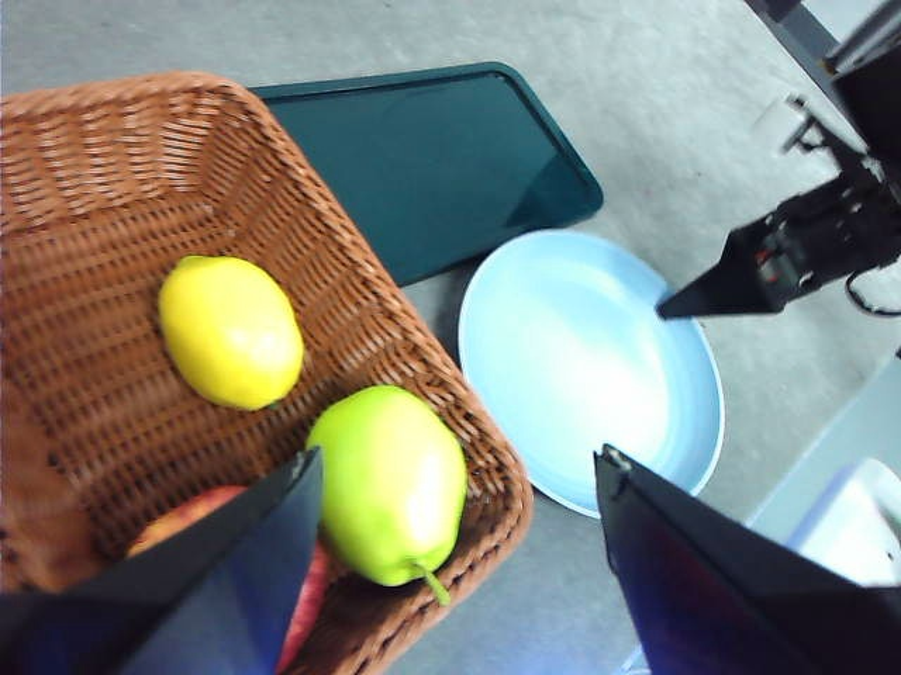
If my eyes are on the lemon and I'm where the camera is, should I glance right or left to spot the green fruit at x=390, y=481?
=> Right
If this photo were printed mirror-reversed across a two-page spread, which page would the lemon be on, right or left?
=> Right
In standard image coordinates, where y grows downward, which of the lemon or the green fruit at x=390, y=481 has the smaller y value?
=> The lemon
